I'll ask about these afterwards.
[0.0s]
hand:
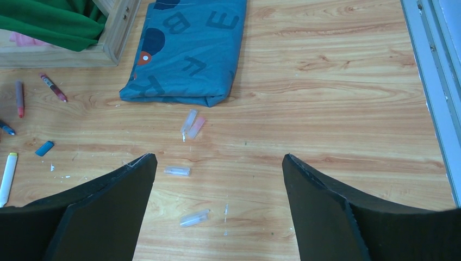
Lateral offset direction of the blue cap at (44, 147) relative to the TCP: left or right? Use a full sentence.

With respect to the fingers, the blue cap at (44, 147) is located on the left.

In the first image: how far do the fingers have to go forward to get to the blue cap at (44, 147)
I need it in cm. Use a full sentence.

The forward distance from the fingertips along the approach axis to the blue cap at (44, 147) is 17.1 centimetres.

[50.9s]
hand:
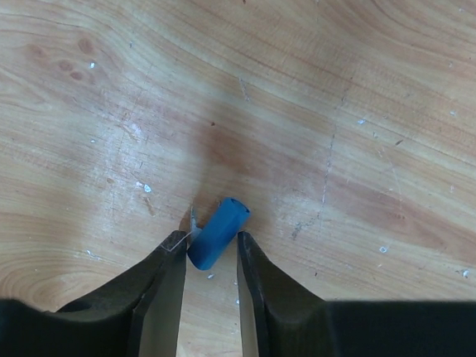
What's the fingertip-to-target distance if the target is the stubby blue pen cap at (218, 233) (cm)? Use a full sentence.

The distance separating the stubby blue pen cap at (218, 233) from the fingertips is 0.6 centimetres.

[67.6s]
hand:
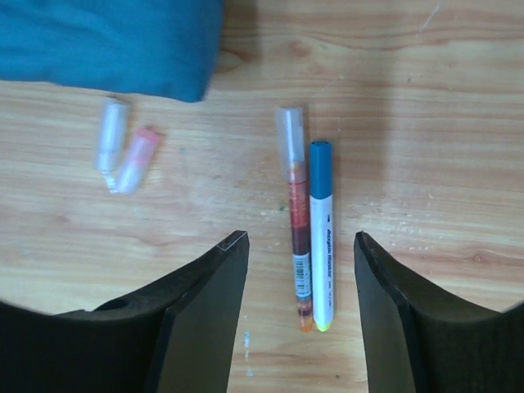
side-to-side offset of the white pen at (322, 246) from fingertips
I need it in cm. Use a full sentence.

Laterally, the white pen at (322, 246) lies away from the gripper tips by 1.0 centimetres right.

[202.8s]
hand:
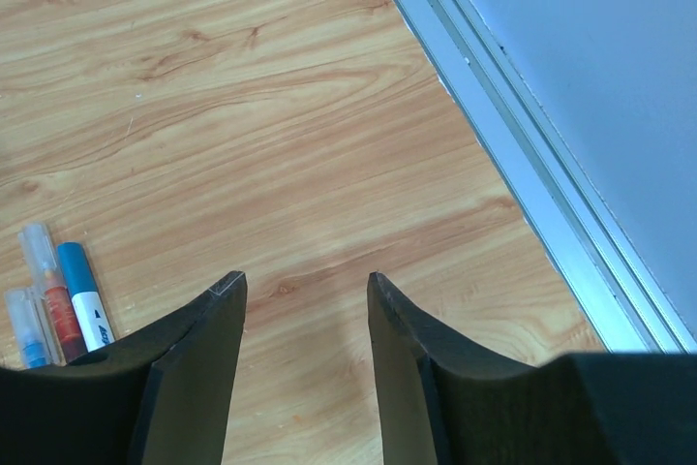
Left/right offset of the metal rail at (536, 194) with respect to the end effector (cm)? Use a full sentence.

The lateral shift required before the jaws line up with the metal rail at (536, 194) is 13.7 centimetres right.

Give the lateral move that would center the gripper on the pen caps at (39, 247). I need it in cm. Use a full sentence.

Measured sideways from the fingers, the position of the pen caps at (39, 247) is 14.9 centimetres left.

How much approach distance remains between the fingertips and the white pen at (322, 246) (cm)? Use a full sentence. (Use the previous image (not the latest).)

The remaining forward travel before the fingers are even with the white pen at (322, 246) is 2.8 centimetres.

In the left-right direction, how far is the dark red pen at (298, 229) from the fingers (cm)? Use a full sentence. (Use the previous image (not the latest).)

For the fingers to line up with the dark red pen at (298, 229), the hand should shift 0.4 centimetres left.

